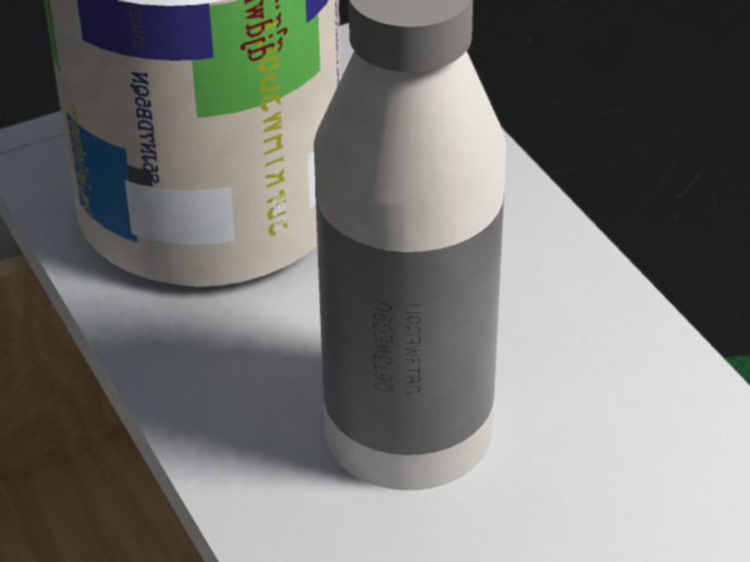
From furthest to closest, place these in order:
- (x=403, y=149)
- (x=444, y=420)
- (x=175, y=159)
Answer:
(x=175, y=159)
(x=444, y=420)
(x=403, y=149)

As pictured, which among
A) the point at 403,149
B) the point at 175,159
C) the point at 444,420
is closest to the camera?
the point at 403,149

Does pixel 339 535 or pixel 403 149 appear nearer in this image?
pixel 403 149

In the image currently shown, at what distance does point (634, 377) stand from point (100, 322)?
0.548 ft

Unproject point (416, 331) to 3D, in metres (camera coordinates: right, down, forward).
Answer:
(0.011, 0.013, 0.481)

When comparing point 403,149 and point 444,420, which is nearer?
point 403,149

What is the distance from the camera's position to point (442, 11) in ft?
1.42

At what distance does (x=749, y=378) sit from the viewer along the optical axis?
3.036 feet

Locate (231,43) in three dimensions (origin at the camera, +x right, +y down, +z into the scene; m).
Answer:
(-0.041, -0.068, 0.521)

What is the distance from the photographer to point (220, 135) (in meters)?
0.54

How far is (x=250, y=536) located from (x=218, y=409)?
0.166ft

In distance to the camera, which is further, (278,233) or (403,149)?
(278,233)

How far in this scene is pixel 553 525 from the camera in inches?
20.19

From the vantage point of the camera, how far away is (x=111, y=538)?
695 millimetres

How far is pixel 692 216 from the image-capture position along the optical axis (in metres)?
1.08

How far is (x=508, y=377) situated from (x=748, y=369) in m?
0.40

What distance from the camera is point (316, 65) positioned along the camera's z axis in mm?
549

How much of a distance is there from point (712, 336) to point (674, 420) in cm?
47.4

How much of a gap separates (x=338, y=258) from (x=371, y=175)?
32 millimetres

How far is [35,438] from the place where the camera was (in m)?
0.71

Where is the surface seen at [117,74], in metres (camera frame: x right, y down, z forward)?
(-0.075, -0.060, 0.530)

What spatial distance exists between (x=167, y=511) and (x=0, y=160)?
155mm

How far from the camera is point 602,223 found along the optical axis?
1.08 m
